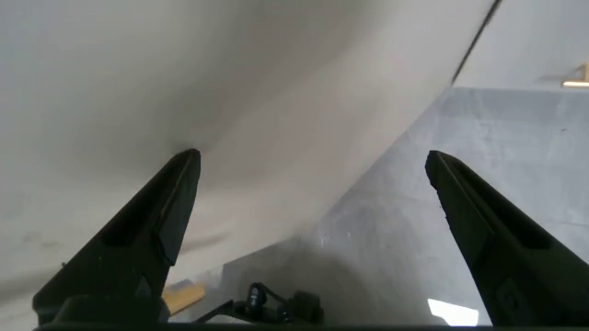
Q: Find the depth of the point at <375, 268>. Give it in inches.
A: 27.0
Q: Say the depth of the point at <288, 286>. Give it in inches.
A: 29.6
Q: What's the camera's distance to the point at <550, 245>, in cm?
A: 7.5
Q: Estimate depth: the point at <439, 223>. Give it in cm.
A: 65.3
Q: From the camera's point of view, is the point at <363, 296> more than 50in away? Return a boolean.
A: false
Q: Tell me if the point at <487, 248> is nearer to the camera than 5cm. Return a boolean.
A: false
